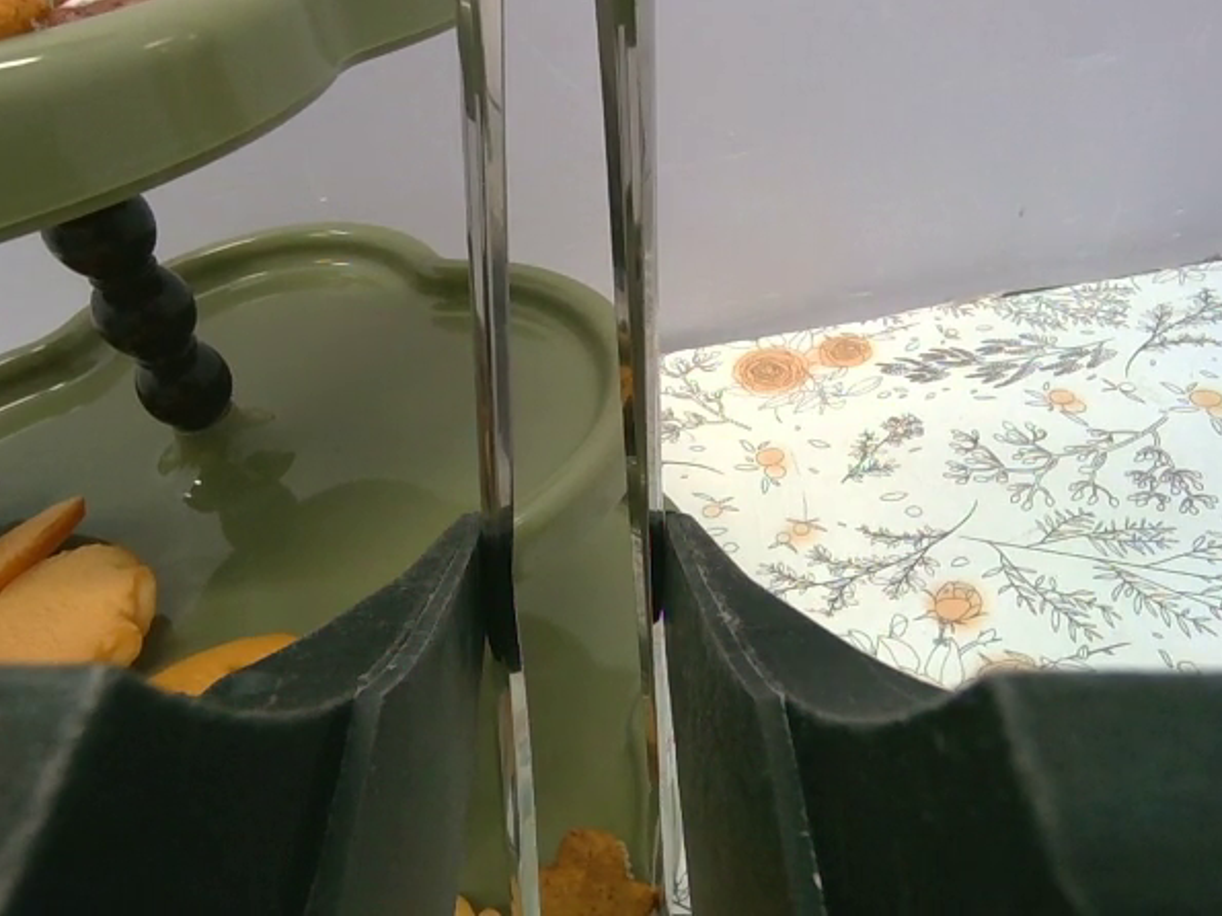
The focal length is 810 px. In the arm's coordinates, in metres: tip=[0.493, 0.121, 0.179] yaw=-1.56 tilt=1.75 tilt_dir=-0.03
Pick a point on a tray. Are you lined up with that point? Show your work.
Tray: pixel (56, 124)
Where the gripper would land if lowered straight down: (681, 883)
Offset right in the image ≈ -0.039 m
Offset up in the image ≈ -0.015 m (as if seen from straight overhead; perspective puts the point's pixel above the landing spot)
Image right, in the arm's axes = (cos(yaw), sin(yaw)) = (cos(-1.56), sin(-1.56)) = (0.011, -1.000)
Image up, in the arm's axes = (-sin(yaw), cos(yaw)) = (1.000, 0.011)
Move = offset right × image right + offset up × image up = -0.039 × (0.011, -1.000) + (-0.015) × (1.000, 0.011) = (-0.015, 0.039) m
Goal = tip + move = (0.493, 0.121) + (-0.015, 0.039) = (0.478, 0.160) m
Distance to move = √((-0.015)² + 0.039²) = 0.042 m
Lined up (within 0.02 m)? 0.042 ≥ 0.02, so no
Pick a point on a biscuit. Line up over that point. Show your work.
Biscuit: pixel (83, 606)
Where the gripper would land if lowered straight down: (681, 883)
Offset right in the image ≈ -0.109 m
Offset up in the image ≈ 0.005 m
Image right, in the arm's axes = (cos(yaw), sin(yaw)) = (cos(-1.56), sin(-1.56)) = (0.011, -1.000)
Image up, in the arm's axes = (-sin(yaw), cos(yaw)) = (1.000, 0.011)
Move = offset right × image right + offset up × image up = -0.109 × (0.011, -1.000) + 0.005 × (1.000, 0.011) = (0.004, 0.109) m
Goal = tip + move = (0.493, 0.121) + (0.004, 0.109) = (0.497, 0.230) m
Distance to move = √(0.004² + 0.109²) = 0.109 m
Already lined up (within 0.02 m)? 0.109 ≥ 0.02, so no
